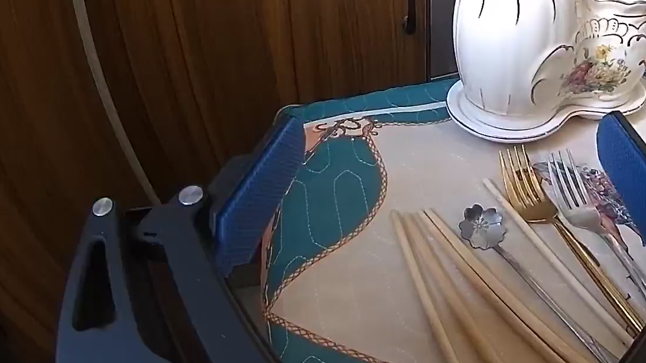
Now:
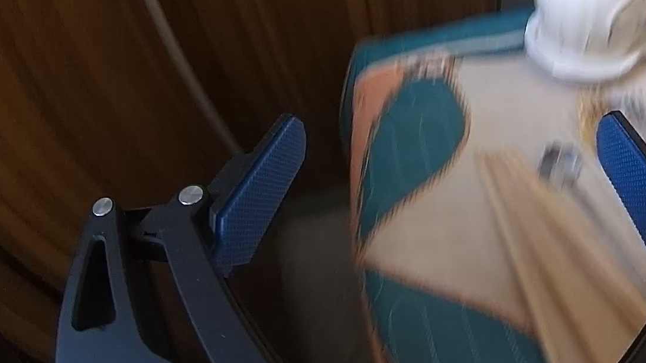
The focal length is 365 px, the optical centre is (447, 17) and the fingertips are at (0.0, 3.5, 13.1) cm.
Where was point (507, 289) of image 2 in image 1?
[426, 352]
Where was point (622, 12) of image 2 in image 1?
[544, 69]
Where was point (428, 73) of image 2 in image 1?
[345, 135]
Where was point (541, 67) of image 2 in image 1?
[462, 128]
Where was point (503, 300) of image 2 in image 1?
out of view
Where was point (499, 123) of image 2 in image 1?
[417, 184]
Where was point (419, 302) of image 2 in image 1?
[328, 360]
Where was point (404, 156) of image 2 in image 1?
[316, 216]
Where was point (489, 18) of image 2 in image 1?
[413, 86]
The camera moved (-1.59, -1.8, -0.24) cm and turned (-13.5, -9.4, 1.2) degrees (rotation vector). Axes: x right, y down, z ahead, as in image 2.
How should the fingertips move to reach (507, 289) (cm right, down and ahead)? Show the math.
Same point in image 1: (426, 352)
Lens distortion: too large to triangulate
Depth by eye ≈ 15.1 cm
Right of the camera ≈ 3.1 cm
Down from the camera ≈ 14.3 cm
Offset = (right, down, depth) − fingertips = (3.1, 14.3, 15.1) − (0.0, 3.5, 13.1) = (3.1, 10.8, 2.0) cm
Between the fingers? no
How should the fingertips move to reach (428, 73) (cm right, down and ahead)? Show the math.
Same point in image 1: (345, 135)
Lens distortion: too large to triangulate
Depth by eye ≈ 29.6 cm
Right of the camera = (x − centre x) × depth / focal length = (428 − 447) × 29.6 / 365 = -1.5 cm
Down from the camera = (y − centre y) × depth / focal length = (73 − 17) × 29.6 / 365 = 4.5 cm
Offset = (right, down, depth) − fingertips = (-1.5, 4.5, 29.6) − (0.0, 3.5, 13.1) = (-1.5, 1.0, 16.5) cm
Between the fingers? no
